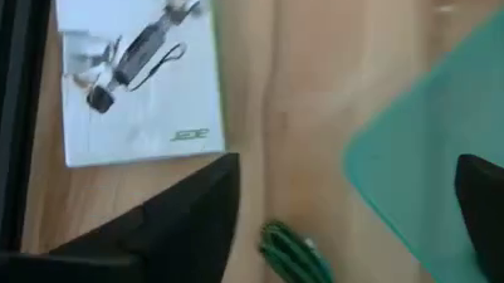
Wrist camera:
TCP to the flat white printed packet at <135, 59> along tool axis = 0.114 m
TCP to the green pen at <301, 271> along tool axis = 0.084 m
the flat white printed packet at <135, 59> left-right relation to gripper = left
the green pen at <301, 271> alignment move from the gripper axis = left 0.018 m; down 0.112 m
